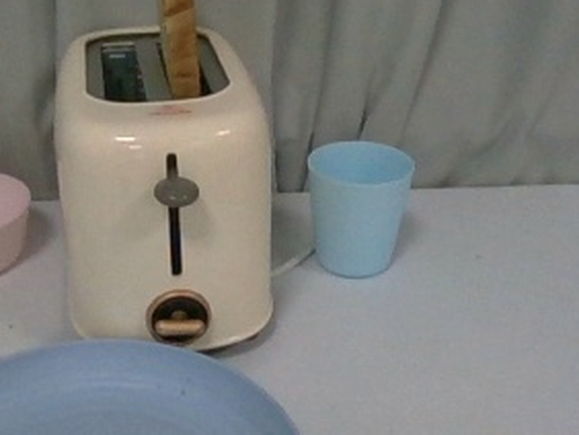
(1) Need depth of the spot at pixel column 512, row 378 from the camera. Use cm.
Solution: roughly 53.4 centimeters
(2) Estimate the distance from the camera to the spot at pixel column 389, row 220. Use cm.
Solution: roughly 60.8 centimeters
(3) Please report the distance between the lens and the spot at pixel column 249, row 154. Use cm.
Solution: roughly 47.4 centimeters
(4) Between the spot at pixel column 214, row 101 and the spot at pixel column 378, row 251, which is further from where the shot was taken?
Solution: the spot at pixel column 378, row 251
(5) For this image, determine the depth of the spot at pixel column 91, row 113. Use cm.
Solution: roughly 46.5 centimeters
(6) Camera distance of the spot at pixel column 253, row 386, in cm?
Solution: roughly 46.9 centimeters
